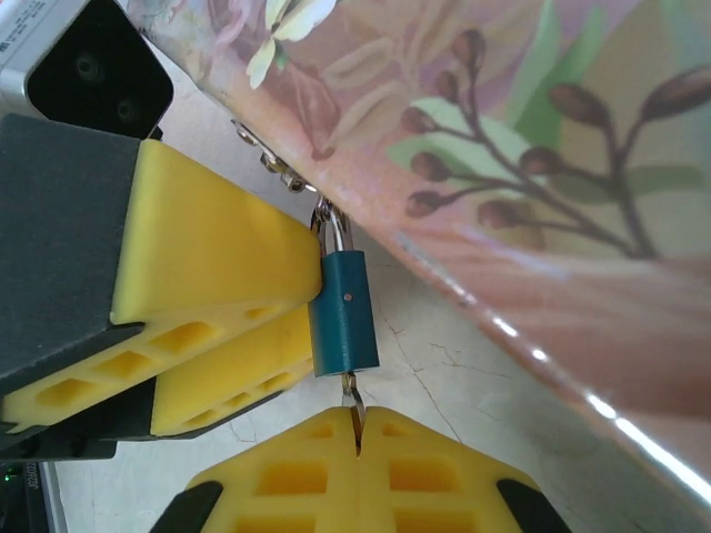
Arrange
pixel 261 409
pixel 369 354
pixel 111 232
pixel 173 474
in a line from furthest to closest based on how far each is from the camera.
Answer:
pixel 173 474 → pixel 261 409 → pixel 369 354 → pixel 111 232

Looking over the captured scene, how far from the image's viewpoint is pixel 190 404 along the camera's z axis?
0.390ft

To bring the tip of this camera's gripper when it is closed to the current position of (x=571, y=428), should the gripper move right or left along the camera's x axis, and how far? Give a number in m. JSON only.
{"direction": "right", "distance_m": 0.051}

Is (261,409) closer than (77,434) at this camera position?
No

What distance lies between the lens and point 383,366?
145 mm

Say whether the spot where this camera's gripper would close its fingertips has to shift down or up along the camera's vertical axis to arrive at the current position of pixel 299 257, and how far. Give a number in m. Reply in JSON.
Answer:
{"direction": "up", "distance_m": 0.037}

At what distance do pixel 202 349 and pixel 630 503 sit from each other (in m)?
0.095

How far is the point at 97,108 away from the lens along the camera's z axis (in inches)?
5.33

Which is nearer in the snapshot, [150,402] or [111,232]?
[111,232]

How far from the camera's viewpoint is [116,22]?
133 mm

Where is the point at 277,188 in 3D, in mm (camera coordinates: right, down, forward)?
(-37, -40, 219)

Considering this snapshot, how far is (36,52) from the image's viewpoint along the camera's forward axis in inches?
4.66

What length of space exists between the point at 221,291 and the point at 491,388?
0.080 meters

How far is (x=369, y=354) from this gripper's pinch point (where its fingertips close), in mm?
17

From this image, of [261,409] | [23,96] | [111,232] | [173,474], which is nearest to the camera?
[111,232]

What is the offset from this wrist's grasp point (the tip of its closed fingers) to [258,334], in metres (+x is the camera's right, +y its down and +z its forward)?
(-0.027, -0.017, 0.027)

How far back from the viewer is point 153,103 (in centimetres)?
15.5

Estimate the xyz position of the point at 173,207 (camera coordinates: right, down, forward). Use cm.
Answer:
(-3.0, -1.0, 7.4)

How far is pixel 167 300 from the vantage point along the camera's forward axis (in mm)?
68

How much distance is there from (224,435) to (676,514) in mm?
163

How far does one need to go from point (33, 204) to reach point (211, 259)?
0.101 feet

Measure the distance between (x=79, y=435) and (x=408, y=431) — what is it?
0.096 metres

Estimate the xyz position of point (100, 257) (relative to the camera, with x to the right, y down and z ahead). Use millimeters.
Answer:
(-40, -2, 69)

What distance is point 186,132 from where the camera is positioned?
323 millimetres

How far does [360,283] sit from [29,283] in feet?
0.198

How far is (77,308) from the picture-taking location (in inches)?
2.59

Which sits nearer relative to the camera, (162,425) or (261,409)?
(162,425)
